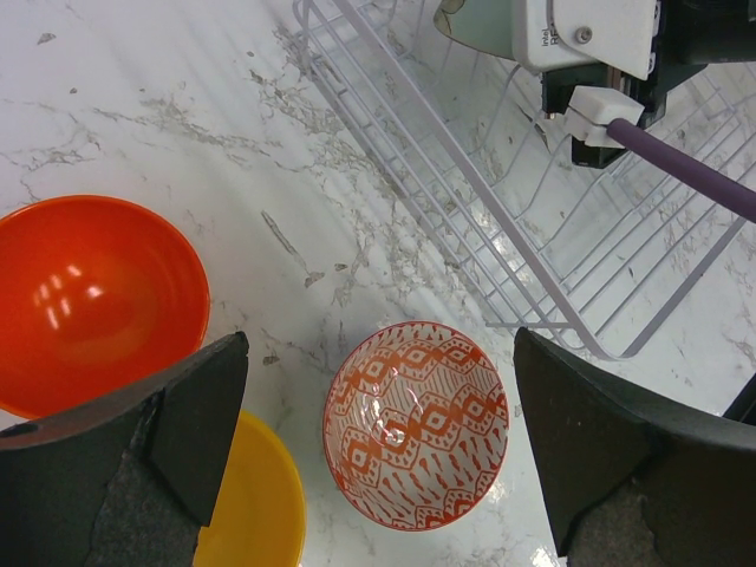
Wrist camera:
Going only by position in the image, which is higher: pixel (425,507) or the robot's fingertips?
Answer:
the robot's fingertips
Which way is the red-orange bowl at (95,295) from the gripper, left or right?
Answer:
left
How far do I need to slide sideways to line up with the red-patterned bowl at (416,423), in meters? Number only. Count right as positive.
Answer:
+0.023
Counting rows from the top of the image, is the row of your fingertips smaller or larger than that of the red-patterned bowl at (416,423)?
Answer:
smaller
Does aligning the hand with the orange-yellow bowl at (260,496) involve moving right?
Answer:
no
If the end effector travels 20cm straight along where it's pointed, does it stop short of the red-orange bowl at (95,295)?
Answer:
no
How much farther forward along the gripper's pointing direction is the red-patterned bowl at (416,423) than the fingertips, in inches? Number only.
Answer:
1.8
